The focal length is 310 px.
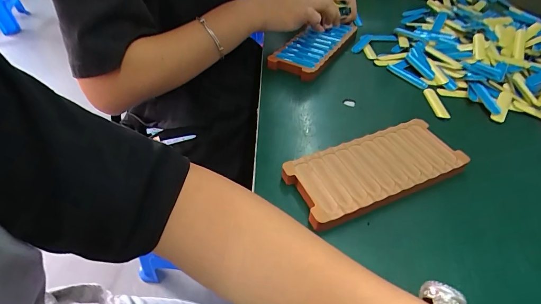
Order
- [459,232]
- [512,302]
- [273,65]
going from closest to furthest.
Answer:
[512,302] → [459,232] → [273,65]

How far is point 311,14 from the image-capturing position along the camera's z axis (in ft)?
1.363

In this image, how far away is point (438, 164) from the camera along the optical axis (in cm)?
31.3

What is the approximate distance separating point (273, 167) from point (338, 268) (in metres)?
0.163

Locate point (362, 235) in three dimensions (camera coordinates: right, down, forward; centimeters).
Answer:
(8.1, 7.3, 27.4)

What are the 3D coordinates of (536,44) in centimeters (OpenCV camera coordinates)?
(42.7, -17.2, 50.1)

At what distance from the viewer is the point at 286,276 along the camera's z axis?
191 mm

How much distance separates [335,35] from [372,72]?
95 millimetres

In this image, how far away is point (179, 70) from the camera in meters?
0.412

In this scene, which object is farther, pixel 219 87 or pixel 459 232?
pixel 219 87

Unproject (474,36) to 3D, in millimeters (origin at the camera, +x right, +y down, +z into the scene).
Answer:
(328, -186, 502)

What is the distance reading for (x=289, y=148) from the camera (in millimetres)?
344

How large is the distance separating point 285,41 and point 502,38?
0.363m

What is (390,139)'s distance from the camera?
1.121ft

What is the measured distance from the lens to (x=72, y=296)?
39.4 centimetres

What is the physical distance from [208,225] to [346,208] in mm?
124

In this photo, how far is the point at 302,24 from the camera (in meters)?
0.455

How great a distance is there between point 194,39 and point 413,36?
14.70 inches

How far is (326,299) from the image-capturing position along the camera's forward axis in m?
0.181

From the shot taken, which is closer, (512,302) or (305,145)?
(512,302)

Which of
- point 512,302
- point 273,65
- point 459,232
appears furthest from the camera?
point 273,65

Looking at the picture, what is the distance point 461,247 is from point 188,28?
388 mm

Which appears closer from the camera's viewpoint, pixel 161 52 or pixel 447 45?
pixel 161 52
